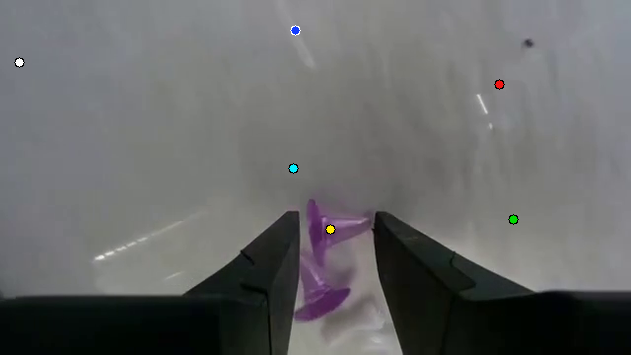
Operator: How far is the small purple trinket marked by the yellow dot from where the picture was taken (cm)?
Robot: 11.3 centimetres
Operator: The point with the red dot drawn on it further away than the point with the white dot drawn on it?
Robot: No
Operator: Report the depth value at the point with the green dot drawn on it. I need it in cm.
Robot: 10.1 centimetres
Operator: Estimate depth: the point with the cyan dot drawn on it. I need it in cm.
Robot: 11.1 centimetres
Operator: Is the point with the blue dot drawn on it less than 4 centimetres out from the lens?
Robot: No
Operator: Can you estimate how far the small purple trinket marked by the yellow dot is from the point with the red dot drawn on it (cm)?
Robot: 6.9 centimetres
